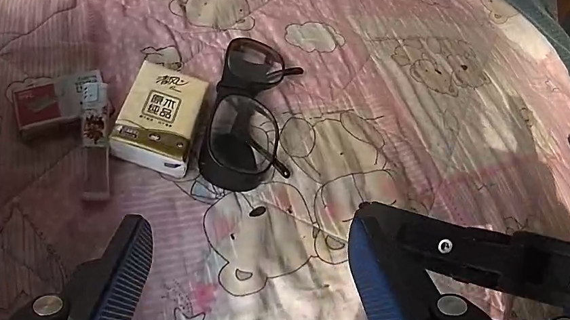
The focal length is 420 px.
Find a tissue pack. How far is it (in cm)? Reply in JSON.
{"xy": [160, 125], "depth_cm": 27.5}
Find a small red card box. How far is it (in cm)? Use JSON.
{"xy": [43, 108], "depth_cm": 26.7}
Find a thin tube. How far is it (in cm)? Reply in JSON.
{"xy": [96, 154], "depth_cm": 26.5}
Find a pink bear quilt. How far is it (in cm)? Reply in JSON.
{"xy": [386, 76], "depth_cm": 40.7}
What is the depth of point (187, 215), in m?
0.267
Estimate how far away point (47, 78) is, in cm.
30.4
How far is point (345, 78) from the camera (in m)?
0.389
